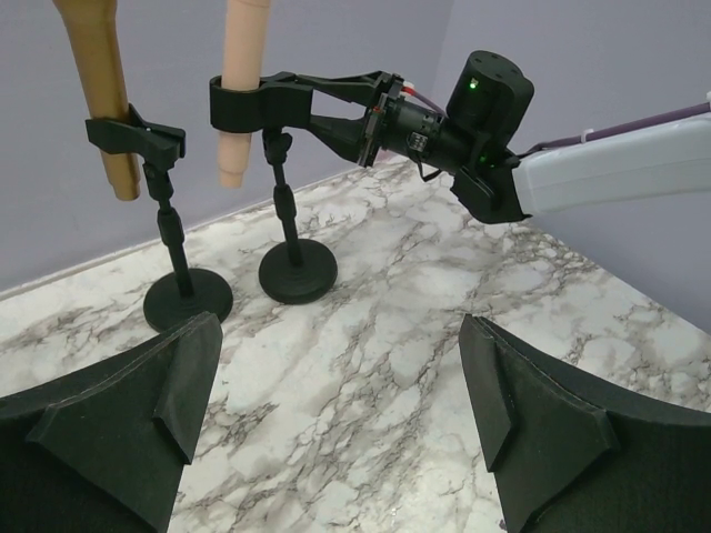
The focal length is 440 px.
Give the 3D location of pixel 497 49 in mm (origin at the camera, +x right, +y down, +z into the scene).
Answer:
(237, -383, 743)

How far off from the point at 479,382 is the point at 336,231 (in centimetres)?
59.1

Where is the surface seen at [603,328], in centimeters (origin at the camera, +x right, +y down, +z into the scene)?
(34.9, 8.0, 61.6)

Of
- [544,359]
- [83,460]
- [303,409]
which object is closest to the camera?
[83,460]

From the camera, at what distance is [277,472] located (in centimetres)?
42.9

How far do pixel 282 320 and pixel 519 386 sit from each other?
489mm

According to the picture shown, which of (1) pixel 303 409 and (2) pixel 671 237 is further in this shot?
(2) pixel 671 237

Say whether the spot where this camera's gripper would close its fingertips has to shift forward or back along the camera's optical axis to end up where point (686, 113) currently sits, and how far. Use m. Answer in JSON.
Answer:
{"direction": "forward", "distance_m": 0.164}

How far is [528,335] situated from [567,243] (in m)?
0.26

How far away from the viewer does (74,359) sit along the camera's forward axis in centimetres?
49.5

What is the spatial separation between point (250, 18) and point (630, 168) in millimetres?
328

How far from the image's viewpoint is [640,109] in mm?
617

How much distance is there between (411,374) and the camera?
1.729 ft

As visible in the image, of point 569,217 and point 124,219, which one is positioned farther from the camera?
point 569,217

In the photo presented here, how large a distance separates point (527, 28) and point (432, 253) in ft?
1.29

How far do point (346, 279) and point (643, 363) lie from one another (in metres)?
0.42

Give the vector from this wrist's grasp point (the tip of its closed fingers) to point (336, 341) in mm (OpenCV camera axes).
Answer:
(-22, 69, 402)

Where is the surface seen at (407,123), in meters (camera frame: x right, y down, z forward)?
(0.051, -0.156, 0.458)

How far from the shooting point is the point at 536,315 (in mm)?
620

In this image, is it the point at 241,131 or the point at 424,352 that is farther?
the point at 424,352

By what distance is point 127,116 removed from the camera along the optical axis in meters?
0.40

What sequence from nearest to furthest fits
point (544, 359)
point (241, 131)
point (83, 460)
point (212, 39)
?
1. point (83, 460)
2. point (544, 359)
3. point (241, 131)
4. point (212, 39)

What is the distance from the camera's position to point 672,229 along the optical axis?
63.8 centimetres

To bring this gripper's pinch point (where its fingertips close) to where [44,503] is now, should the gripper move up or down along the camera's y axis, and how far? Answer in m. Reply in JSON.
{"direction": "down", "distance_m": 0.017}

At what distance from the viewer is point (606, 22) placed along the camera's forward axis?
23.97 inches

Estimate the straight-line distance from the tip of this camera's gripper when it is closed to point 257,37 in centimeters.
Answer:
31.7

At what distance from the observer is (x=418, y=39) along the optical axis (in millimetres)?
769
